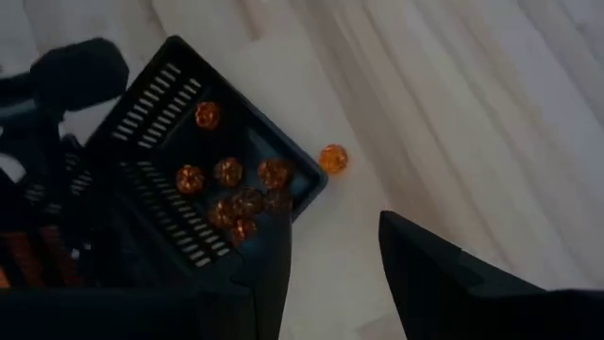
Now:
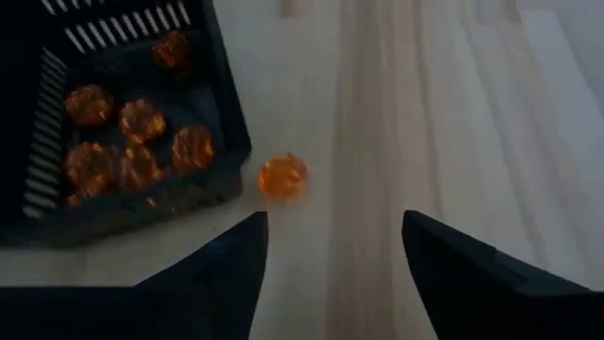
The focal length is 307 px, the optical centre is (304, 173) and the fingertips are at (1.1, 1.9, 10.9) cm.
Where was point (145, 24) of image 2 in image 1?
[177, 106]
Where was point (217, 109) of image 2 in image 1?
[267, 143]
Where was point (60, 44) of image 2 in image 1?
[140, 153]
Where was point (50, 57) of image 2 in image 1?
[143, 165]
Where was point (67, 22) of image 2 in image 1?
[137, 138]
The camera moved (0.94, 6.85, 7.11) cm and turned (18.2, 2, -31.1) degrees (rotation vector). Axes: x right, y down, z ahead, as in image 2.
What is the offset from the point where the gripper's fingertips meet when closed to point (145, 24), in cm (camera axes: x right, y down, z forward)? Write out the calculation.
In image 1: (177, 106)
Lens distortion: small
With the camera's turn undone = (177, 106) rotated by (-18.2, -2, 31.1) degrees = (197, 143)
Disparity in y = 143 − 24 = 119 px
Pixels from centre = 143 − 173 = -30 px
Depth = (focal length × move down − pixels from centre × move ahead) ÷ disparity = (307 × 6.85 − (-30) × 7.11) ÷ 119 = (2102.95 − (-213.3)) ÷ 119 = 2316.25 ÷ 119 = 19.5 cm
Right of the camera ≈ -10.3 cm
Down from the camera ≈ -9.5 cm
From the fingertips = (right, down, depth) − fingertips = (-10.3, -9.5, 19.5) − (1.1, 1.9, 10.9) = (-11.4, -11.4, 8.6) cm
Between the fingers? no
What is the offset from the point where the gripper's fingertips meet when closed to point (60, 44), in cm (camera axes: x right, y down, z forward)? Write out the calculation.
In image 1: (140, 153)
Lens distortion: small
With the camera's turn undone = (140, 153) rotated by (-18.2, -2, 31.1) degrees = (138, 161)
Disparity in y = 161 − 44 = 117 px
Pixels from centre = 161 − 173 = -12 px
Depth = (focal length × move down − pixels from centre × move ahead) ÷ disparity = (307 × 6.85 − (-12) × 7.11) ÷ 117 = (2102.95 − (-85.32)) ÷ 117 = 2188.27 ÷ 117 = 18.7 cm
Right of the camera ≈ -15.1 cm
Down from the camera ≈ -7.9 cm
From the fingertips = (right, down, depth) − fingertips = (-15.1, -7.9, 18.7) − (1.1, 1.9, 10.9) = (-16.2, -9.8, 7.8) cm
Between the fingers? no
